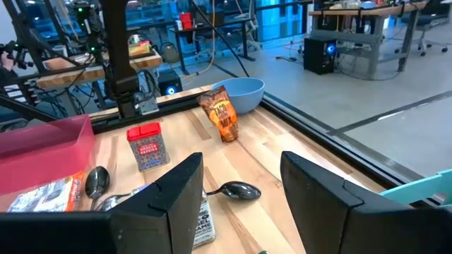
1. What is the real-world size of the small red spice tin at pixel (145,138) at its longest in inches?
3.5 inches.
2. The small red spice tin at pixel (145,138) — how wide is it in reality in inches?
2.3 inches.
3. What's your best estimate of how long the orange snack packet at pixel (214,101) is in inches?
4.8 inches.
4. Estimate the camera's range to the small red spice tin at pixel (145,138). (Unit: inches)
17.5 inches.
